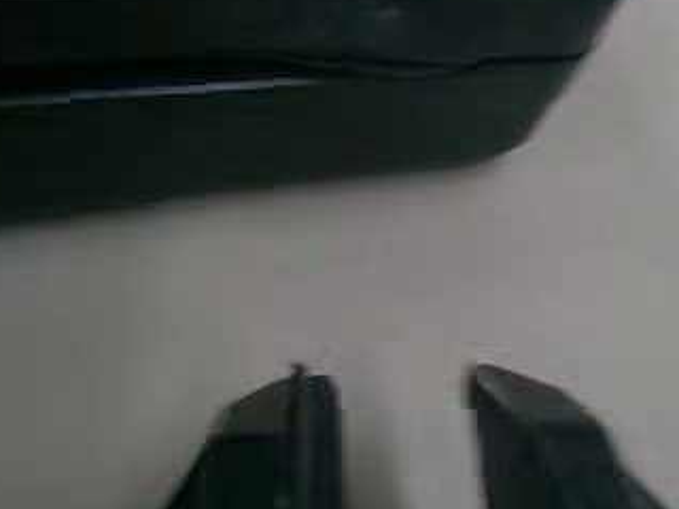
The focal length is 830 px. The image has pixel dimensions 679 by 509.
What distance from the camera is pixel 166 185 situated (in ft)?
0.385

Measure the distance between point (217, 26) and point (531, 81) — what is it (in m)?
0.051

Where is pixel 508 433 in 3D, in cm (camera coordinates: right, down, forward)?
(1.6, 1.7, 8.0)

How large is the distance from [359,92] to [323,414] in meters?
0.051

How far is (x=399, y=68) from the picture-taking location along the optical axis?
0.372 feet

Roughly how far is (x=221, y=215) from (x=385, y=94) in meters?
0.030

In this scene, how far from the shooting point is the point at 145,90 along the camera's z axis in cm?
10.1

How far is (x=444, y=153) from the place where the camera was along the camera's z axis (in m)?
0.135

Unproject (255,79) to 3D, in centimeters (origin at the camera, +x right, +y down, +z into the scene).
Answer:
(-1.0, -2.2, 10.5)

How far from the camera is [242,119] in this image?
0.110 meters

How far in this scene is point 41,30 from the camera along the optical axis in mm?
89

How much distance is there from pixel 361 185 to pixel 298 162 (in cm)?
1.6

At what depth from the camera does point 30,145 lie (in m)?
0.102

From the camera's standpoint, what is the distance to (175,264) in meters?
0.118

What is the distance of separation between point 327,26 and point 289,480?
58 millimetres

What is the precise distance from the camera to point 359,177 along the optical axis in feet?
0.437

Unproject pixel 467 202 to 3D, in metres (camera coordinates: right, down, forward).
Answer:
(0.021, -0.008, 0.139)

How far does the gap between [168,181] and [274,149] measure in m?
0.015
